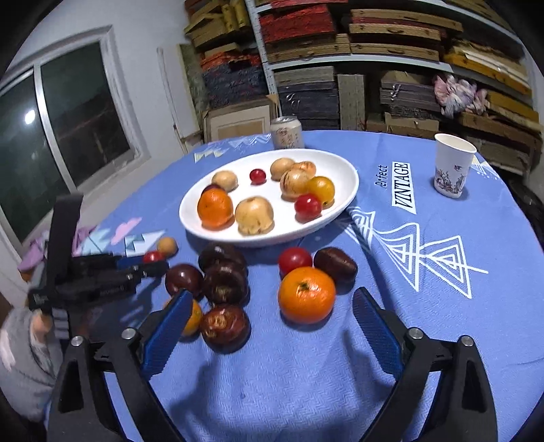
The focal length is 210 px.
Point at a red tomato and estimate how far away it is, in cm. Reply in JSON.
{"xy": [293, 258], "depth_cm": 18.3}
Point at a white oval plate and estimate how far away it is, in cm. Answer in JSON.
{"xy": [331, 166], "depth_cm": 31.3}
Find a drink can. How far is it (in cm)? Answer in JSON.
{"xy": [286, 129], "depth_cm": 36.7}
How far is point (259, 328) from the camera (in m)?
0.162
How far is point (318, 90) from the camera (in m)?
1.066
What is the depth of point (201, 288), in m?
0.178
